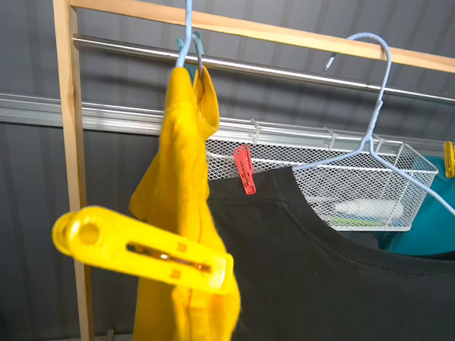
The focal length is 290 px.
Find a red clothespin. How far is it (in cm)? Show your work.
Pixel: (240, 153)
Opposite edges: (239, 146), (251, 193)
Size in pixels = sqrt((251 - 239)^2 + (193 - 146)^2) = 49 px
True size: about 5.4 cm
Depth = focal length * true size / size in pixels = 290 * 5.4 / 49 = 32.0 cm
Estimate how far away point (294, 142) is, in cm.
48.1
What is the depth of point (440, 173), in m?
0.498
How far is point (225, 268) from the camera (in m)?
0.085
